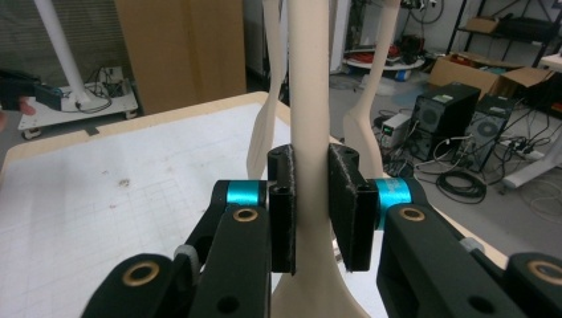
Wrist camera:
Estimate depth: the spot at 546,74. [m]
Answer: 2.02 meters
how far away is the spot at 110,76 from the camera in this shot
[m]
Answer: 2.10 meters
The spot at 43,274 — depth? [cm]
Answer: 33 centimeters
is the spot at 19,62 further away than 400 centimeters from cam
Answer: No
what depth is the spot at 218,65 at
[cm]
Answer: 194 centimeters
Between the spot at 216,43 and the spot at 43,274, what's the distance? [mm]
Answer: 1773 millimeters
